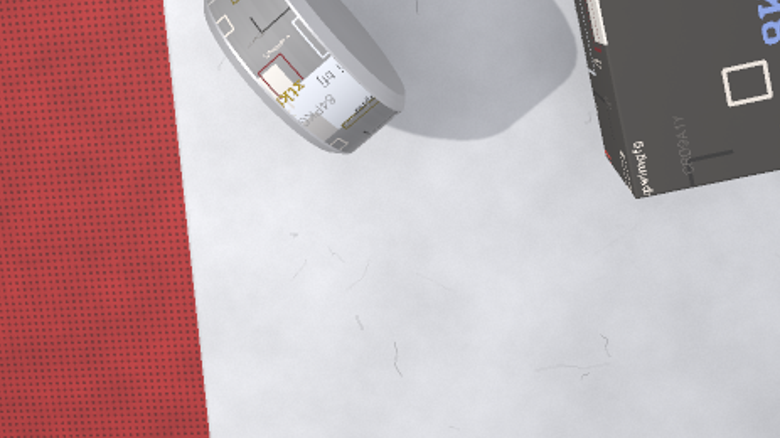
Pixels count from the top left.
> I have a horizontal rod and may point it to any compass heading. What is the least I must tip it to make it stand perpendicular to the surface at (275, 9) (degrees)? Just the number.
72
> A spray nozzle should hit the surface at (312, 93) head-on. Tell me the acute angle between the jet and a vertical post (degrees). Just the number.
24
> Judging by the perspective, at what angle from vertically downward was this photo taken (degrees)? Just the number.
15
